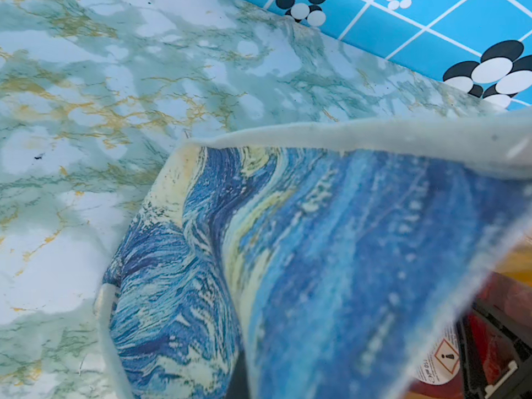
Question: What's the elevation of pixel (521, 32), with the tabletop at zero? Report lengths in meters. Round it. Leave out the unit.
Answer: 0.12

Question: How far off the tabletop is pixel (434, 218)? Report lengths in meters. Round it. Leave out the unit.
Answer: 0.28

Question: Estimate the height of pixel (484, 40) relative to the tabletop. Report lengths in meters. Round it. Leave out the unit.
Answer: 0.08

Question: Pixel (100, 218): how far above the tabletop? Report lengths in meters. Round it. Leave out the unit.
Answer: 0.00

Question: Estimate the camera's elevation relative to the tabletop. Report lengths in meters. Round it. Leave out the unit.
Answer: 0.33

